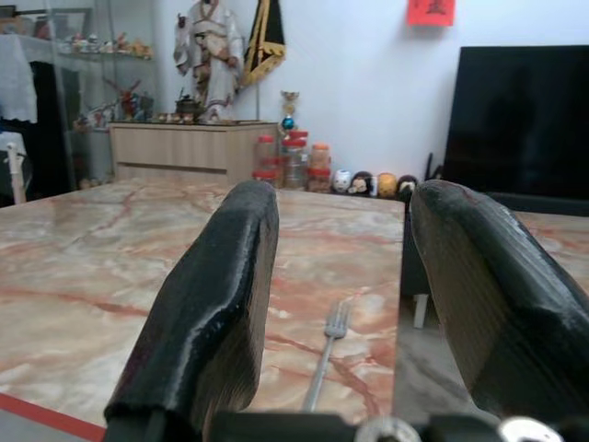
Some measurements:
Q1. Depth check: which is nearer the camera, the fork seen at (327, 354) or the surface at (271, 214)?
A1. surface at (271, 214)

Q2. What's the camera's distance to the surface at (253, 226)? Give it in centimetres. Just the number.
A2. 6.9

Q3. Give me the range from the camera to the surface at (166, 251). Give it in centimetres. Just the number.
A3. 58.1

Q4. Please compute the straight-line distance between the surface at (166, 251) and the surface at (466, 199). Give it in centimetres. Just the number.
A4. 55.9

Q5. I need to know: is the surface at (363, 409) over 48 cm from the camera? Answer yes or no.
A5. no

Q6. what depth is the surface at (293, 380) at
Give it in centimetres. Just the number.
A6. 31.0

